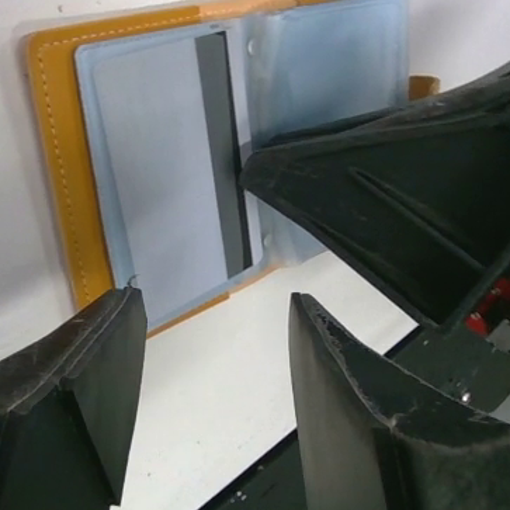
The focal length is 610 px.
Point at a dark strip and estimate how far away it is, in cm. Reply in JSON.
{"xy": [210, 44], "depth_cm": 19.6}
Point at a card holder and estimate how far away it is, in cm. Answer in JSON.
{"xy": [247, 69], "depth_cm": 21.0}
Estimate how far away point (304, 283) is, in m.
0.266
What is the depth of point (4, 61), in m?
0.160
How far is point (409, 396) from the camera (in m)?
0.081
